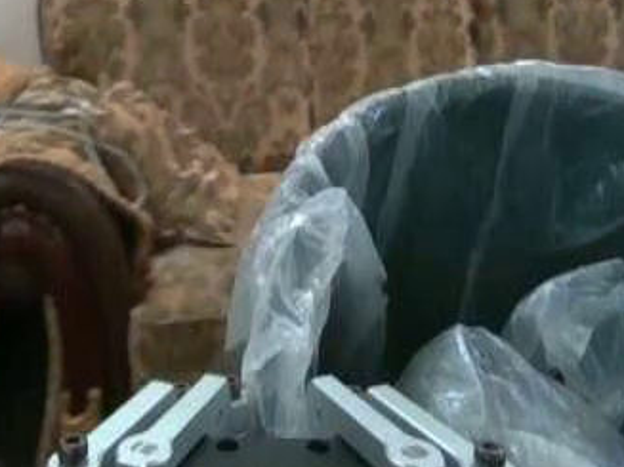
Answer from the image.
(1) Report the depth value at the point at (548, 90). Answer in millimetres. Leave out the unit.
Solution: 265
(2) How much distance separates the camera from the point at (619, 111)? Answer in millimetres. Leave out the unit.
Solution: 259
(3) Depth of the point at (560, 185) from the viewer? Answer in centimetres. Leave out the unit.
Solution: 27.3
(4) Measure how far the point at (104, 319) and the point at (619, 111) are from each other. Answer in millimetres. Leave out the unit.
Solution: 1117
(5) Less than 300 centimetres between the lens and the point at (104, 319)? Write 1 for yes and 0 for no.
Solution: 1
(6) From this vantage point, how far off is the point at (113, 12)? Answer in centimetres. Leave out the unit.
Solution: 163.6
